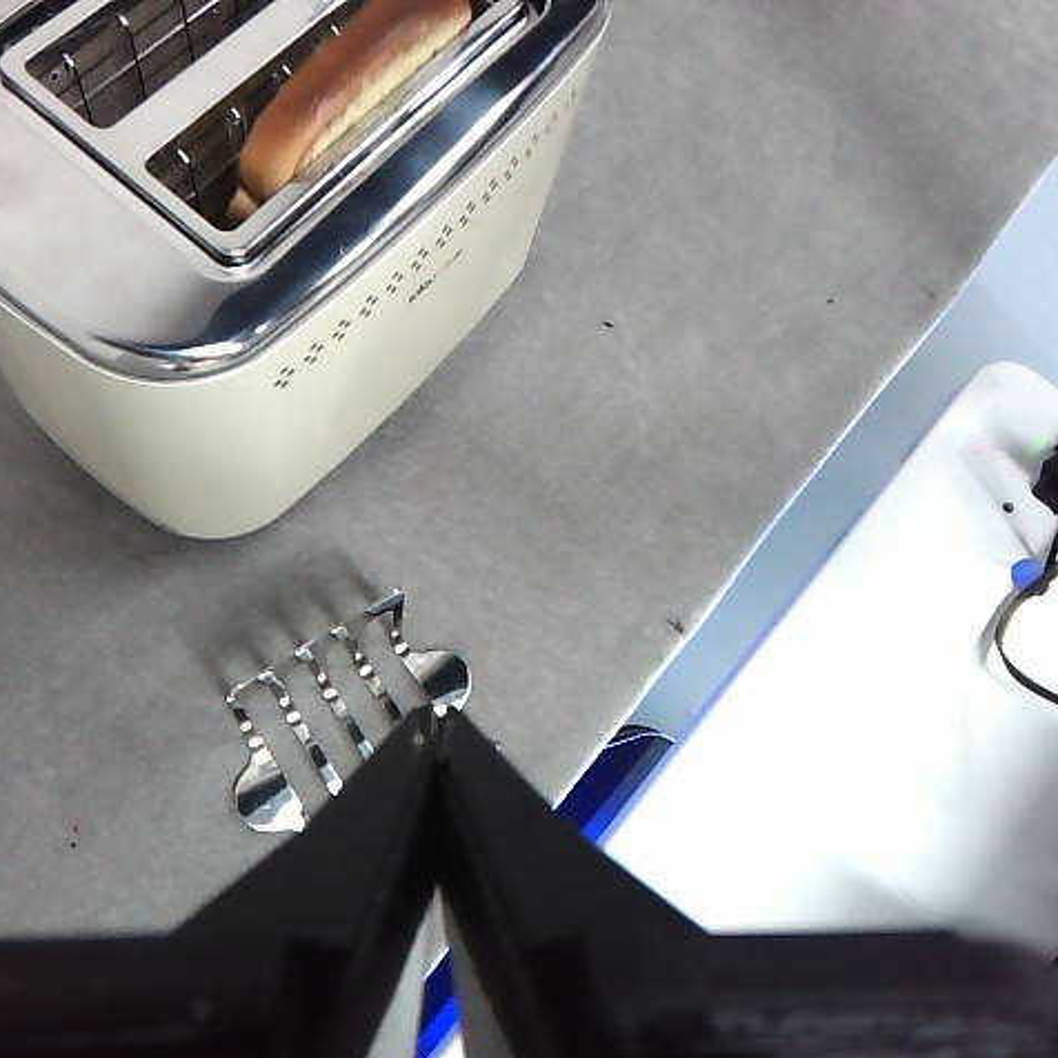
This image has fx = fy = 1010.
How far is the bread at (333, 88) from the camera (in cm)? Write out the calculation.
True size: about 2.3 cm
Edge pixels: (308, 60), (359, 118)
Size in pixels = sqrt((359 - 308)^2 + (118 - 60)^2) = 77 px
Depth = focal length * true size / size in pixels = 1010 * 2.3 / 77 = 30.2 cm
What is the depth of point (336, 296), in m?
0.32
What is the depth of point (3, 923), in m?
0.41
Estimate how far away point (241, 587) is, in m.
0.46
